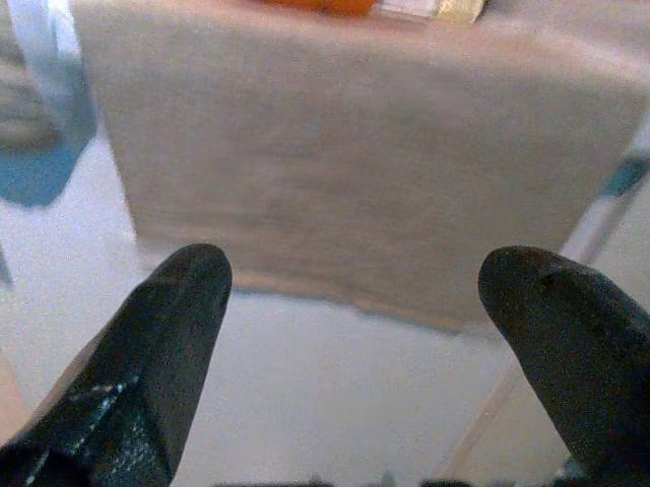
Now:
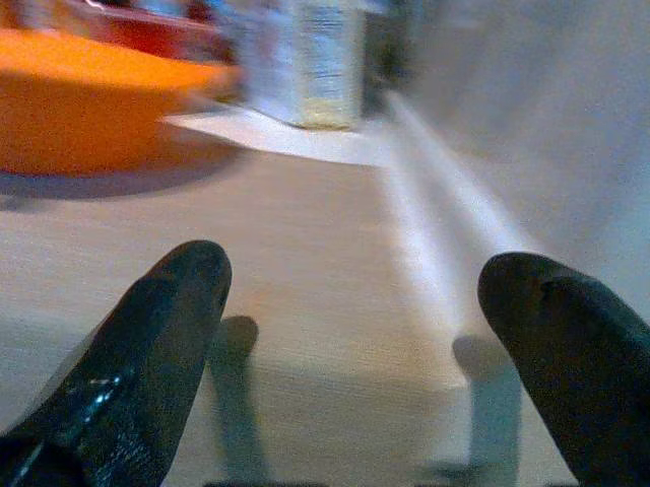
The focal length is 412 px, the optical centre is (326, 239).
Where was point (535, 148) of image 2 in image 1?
out of view
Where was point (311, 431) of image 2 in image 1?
[542, 151]
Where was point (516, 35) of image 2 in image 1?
out of view
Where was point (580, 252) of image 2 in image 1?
out of view
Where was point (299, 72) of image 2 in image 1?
out of view
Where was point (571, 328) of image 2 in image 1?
on the gripper
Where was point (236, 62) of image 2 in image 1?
out of view
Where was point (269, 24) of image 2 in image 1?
out of view
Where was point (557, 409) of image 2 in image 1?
on the gripper
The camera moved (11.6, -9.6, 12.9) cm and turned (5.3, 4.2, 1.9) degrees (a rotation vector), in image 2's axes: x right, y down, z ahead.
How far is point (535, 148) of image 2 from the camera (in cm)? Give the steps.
Match in image 1: out of view, so can't triangulate
Depth ≈ 15.9 cm
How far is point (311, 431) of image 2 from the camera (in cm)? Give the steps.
Match in image 1: (542, 151)
Lens distortion: small
Corrected for the turn = (542, 151) rotated by (-5.3, -4.2, -1.9) degrees = (500, 186)
Disparity in y = 186 - 431 = -245 px
Pixels from centre = 186 - 239 = -53 px
Depth = (focal length × move down - pixels from centre × move ahead) / disparity = (412 × (-9.6) - (-53) × 12.9) / (-245) = (-3955.2 - (-683.7)) / (-245) = -3271.5 / (-245) = 13.4 cm
